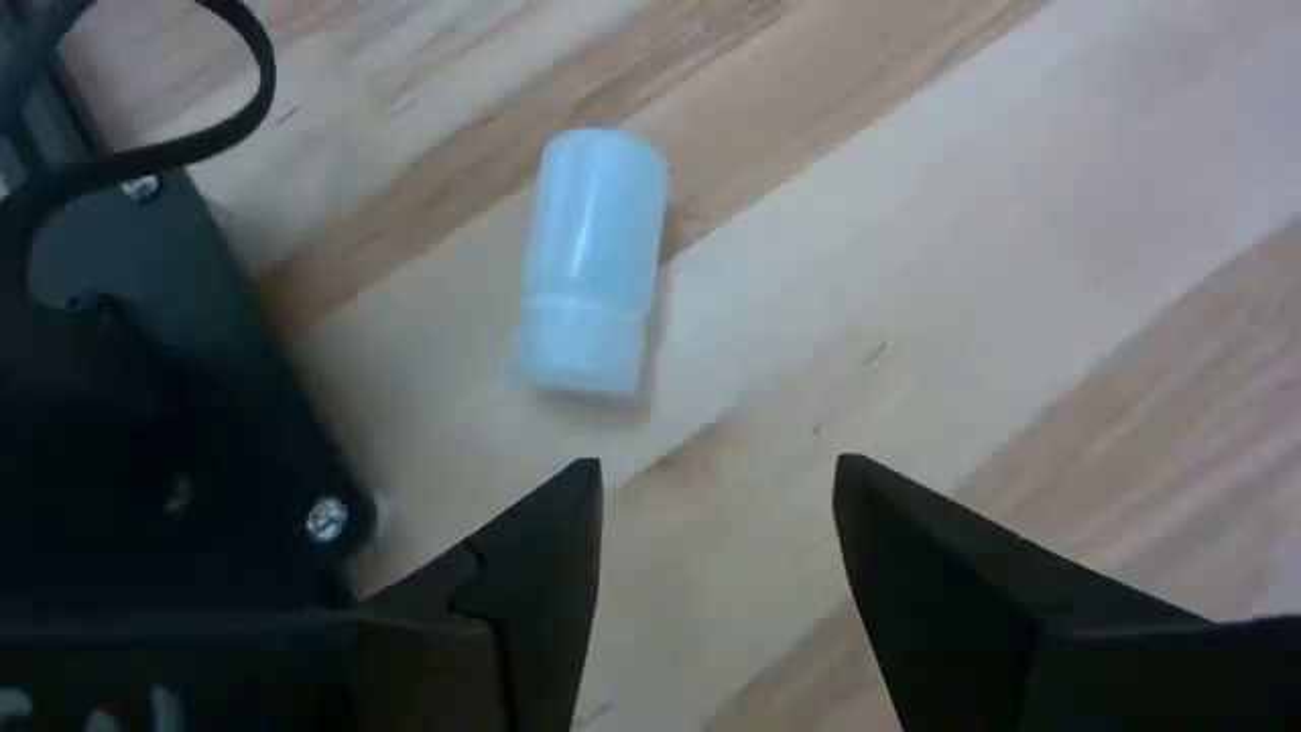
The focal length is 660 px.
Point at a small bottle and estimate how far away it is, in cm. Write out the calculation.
Position in the image: (602, 179)
Edge pixels: (574, 390), (609, 131)
Size in the image = sqrt((609 - 574)^2 + (390 - 131)^2) = 261 px
True size: about 6.7 cm
Distance from the camera = focal length * true size / size in the image = 660 * 6.7 / 261 = 16.9 cm
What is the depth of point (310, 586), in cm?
15.3
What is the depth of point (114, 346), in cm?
14.5
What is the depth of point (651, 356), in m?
0.18
